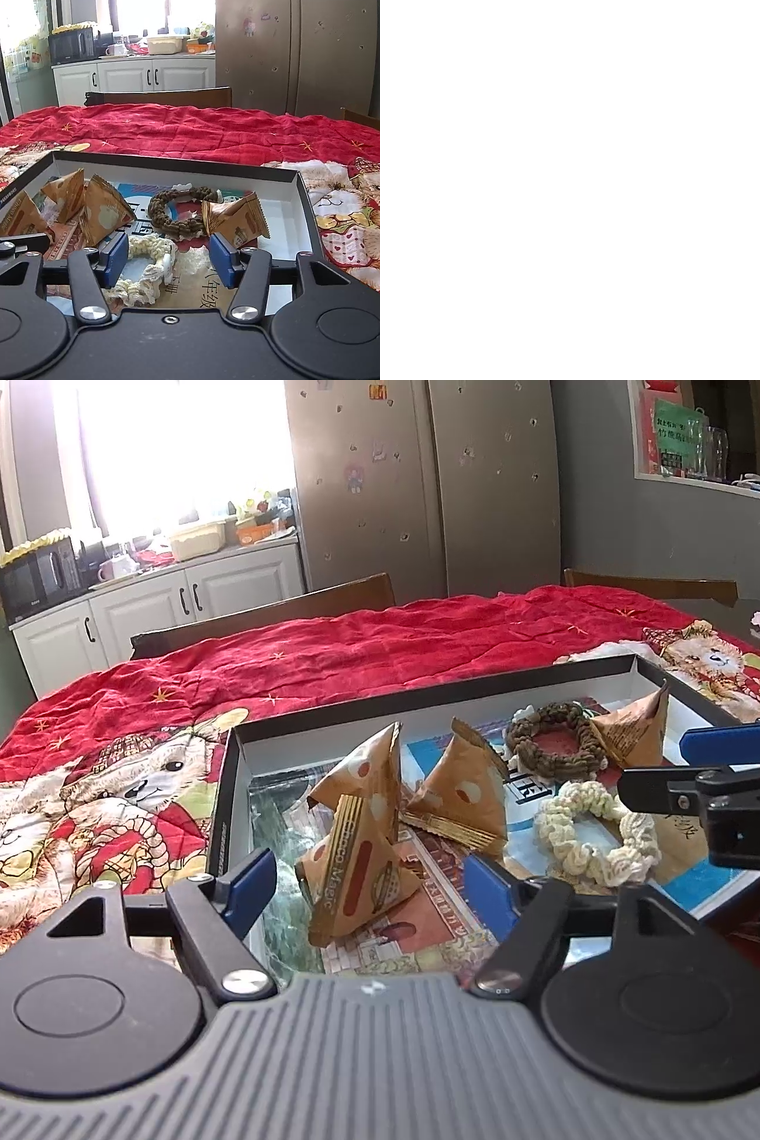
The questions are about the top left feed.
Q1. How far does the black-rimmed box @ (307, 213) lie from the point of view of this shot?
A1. Measured from the camera, the black-rimmed box @ (307, 213) is 0.221 meters away.

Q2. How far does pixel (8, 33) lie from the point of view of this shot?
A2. Measured from the camera, pixel (8, 33) is 1.320 meters away.

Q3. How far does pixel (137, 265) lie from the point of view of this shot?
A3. Measured from the camera, pixel (137, 265) is 0.206 meters away.

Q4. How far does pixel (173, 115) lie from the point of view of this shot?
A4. Measured from the camera, pixel (173, 115) is 0.519 meters away.

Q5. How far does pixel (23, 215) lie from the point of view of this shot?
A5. Measured from the camera, pixel (23, 215) is 0.199 meters away.

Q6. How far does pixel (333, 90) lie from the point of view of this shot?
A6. Measured from the camera, pixel (333, 90) is 1.157 meters away.

